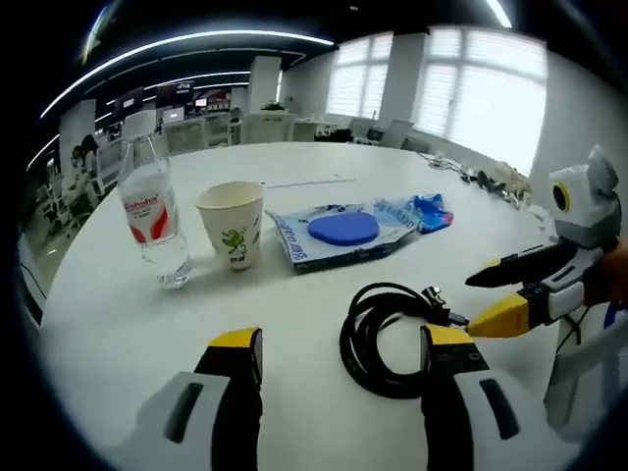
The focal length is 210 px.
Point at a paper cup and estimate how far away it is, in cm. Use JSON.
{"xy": [240, 244], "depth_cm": 19.4}
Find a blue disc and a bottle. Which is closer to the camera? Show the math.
Blue disc: at (345, 228), depth ≈ 29.3 cm
Bottle: at (160, 205), depth ≈ 12.8 cm
Compare the depths: 12.8 < 29.3
Closer: bottle
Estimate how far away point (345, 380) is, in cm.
13.5
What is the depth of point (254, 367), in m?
0.075
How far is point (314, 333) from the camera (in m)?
0.168
